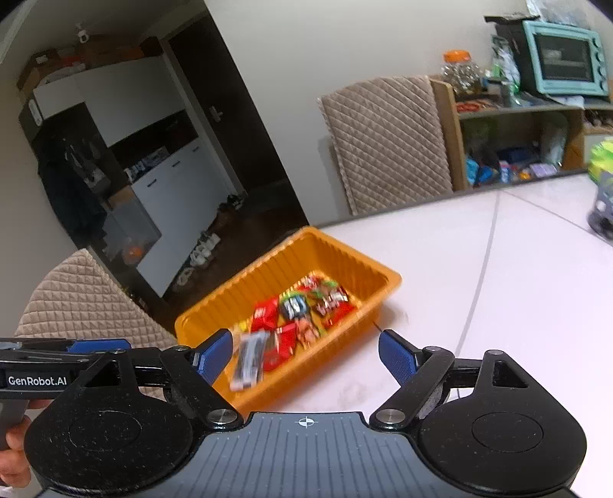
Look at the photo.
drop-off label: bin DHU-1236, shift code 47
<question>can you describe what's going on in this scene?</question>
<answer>a black robot gripper is reaching over a white table, with an orange basket of small wrapped snacks in front of it. quilted beige chairs sit around the table, and there's a shelf with a toaster oven on top at the right. in the back left you can see white cabinets, a dark door and some shoes on the floor.</answer>
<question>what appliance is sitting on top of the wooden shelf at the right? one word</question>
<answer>oven</answer>
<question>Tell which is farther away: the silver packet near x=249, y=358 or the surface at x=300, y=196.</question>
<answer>surface at x=300, y=196</answer>
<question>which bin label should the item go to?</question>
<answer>bin DHU-1236</answer>
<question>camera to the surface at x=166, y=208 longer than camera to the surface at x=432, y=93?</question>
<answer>Yes</answer>
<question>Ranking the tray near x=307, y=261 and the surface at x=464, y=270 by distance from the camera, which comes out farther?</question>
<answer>tray near x=307, y=261</answer>
